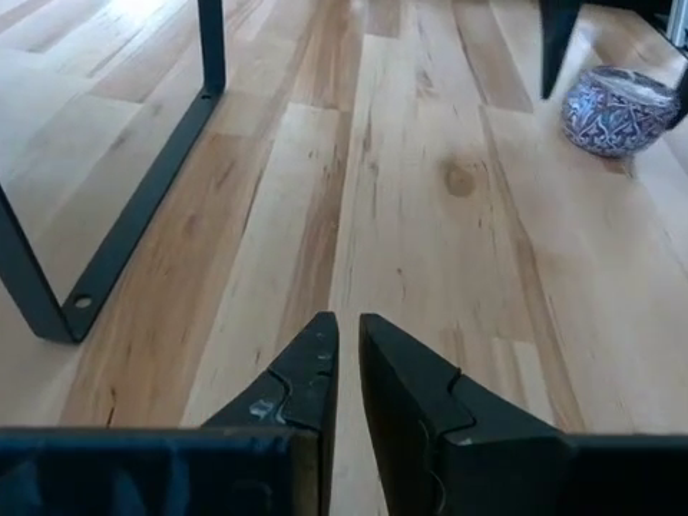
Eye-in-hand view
The estimated depth of the spot at (178,379) from the camera is 15.8cm.
The real-world distance between the spot at (682,135) and the spot at (621,321) is approximately 22.2cm.
From the viewpoint of this photo, the spot at (478,123) is 32.3cm away.
Of the spot at (621,321) and the spot at (682,135), the lower depth value goes to the spot at (621,321).
The spot at (427,271) lies at roughly 21.5cm from the camera.
The depth gap between the spot at (134,311) and the farther spot at (288,46) is 19.4cm.
The 3D distance between the spot at (478,123) and the spot at (134,311) comes to 25.3cm.
As the crow flies, the spot at (427,271) to the spot at (178,379) is 11.7cm.
